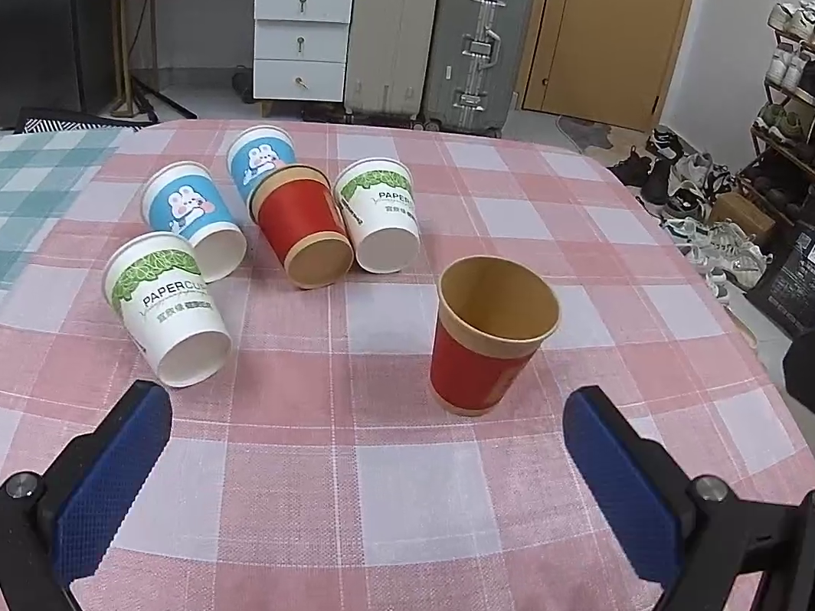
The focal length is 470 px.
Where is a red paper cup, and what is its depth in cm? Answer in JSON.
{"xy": [490, 340], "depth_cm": 25.5}
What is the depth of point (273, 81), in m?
1.89
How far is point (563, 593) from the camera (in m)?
0.20
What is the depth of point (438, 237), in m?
0.49
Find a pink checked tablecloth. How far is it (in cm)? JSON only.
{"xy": [379, 504], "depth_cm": 25.1}
